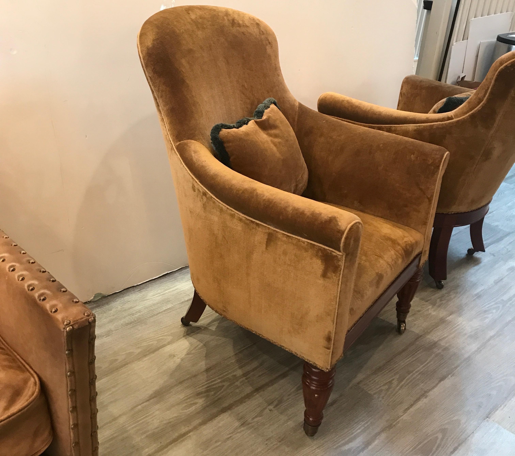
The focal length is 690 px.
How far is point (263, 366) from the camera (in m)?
2.041
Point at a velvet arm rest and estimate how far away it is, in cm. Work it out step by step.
Pixel: (266, 255)
Edge pixels: (168, 143), (344, 340)
Size in pixels = √((344 − 168)² + (340 − 143)²) = 264 px
True size ≈ 64.1 cm
Distance = focal length × true size / size in pixels = 690 × 64.1 / 264 = 167.5 cm
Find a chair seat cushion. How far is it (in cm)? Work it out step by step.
Pixel: (379, 259)
Edge pixels: (349, 328), (394, 223)
Size in pixels = √((394 − 349)² + (328 − 223)²) = 114 px
True size ≈ 30.7 cm
Distance = focal length × true size / size in pixels = 690 × 30.7 / 114 = 185.8 cm
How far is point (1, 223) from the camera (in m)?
1.982
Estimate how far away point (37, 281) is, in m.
1.404
